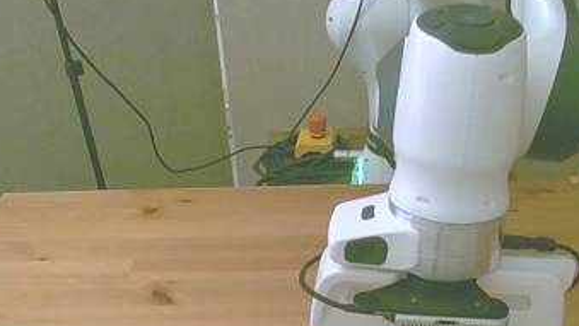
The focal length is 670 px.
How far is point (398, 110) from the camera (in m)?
0.452
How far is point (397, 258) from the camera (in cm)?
48.0
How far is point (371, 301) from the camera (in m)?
0.522
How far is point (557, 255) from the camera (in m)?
0.502
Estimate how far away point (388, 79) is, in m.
0.489
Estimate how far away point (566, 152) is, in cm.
51.8
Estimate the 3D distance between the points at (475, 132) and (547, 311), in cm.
16.9
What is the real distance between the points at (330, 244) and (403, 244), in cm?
5.4
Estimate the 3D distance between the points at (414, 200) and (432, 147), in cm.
4.3
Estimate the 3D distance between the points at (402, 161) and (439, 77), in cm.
6.8
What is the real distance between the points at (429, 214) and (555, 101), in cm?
13.6
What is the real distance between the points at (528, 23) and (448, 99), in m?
0.198
